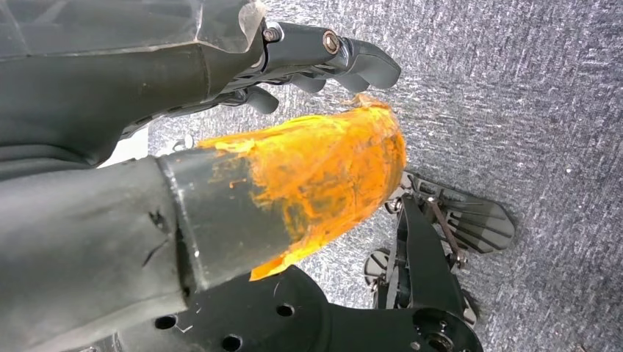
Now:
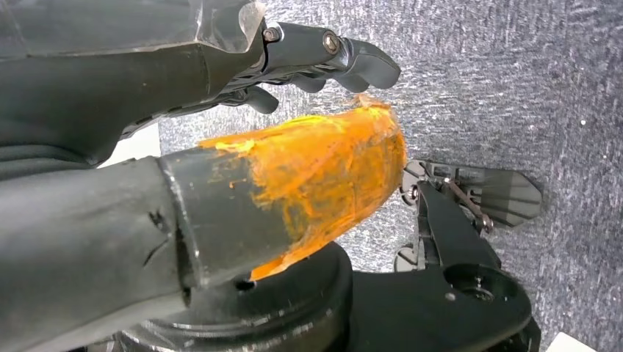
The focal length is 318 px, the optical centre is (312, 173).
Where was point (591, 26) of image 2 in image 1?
[598, 81]
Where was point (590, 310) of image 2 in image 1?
[533, 339]
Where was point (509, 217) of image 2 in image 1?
[481, 244]
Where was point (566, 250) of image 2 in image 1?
[525, 283]
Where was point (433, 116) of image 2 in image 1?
[430, 133]
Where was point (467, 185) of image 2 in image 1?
[449, 206]
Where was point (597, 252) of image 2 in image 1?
[552, 290]
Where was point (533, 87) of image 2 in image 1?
[530, 126]
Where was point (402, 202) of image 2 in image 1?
[384, 208]
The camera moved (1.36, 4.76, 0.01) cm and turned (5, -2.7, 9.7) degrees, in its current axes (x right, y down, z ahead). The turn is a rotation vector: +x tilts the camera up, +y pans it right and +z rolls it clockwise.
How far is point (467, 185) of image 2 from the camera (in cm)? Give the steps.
In image 1: (449, 206)
Lens distortion: small
With the camera's turn undone = (449, 206) rotated by (-5, 2.7, -9.7) degrees = (475, 210)
Disparity in y = 210 - 185 = 25 px
Pixels from centre = 210 - 173 = 37 px
Depth = (focal length * move down - pixels from centre * move ahead) / disparity = (318 * 4.76 - 37 * 0.01) / 25 = (1513.68 - 0.37) / 25 = 1513.31 / 25 = 60.5 cm
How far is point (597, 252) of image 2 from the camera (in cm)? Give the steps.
In image 1: (552, 290)
Lens distortion: small
With the camera's turn undone = (552, 290) rotated by (-5, 2.7, -9.7) degrees = (605, 281)
Disparity in y = 281 - 252 = 29 px
Pixels from centre = 281 - 173 = 108 px
Depth = (focal length * move down - pixels from centre * move ahead) / disparity = (318 * 4.76 - 108 * 0.01) / 29 = (1513.68 - 1.08) / 29 = 1512.6 / 29 = 52.2 cm
